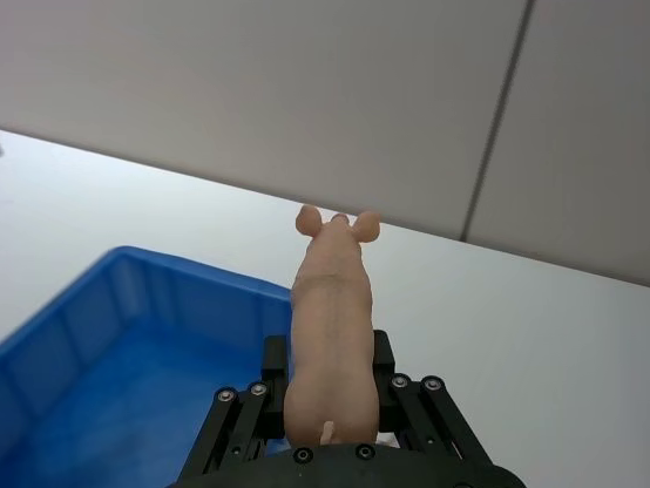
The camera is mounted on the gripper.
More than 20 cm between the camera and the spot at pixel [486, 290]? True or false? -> true
